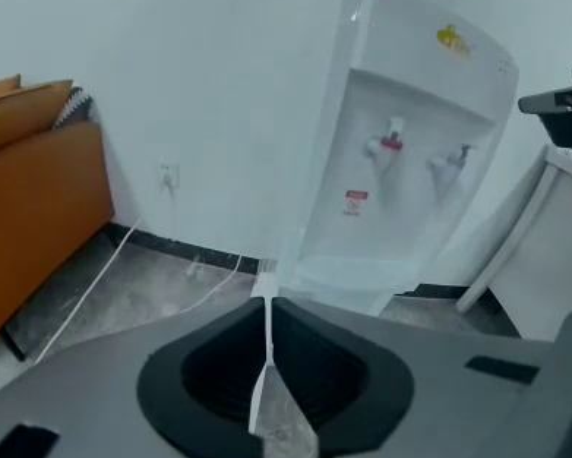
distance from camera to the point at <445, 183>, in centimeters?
approximately 30.1 centimeters

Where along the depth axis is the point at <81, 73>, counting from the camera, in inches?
approximately 17.1 inches

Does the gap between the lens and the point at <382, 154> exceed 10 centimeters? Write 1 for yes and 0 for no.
1

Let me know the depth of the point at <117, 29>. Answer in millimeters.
approximately 363 millimeters

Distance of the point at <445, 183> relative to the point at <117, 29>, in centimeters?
approximately 87.4 centimeters

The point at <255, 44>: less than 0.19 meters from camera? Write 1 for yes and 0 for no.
0

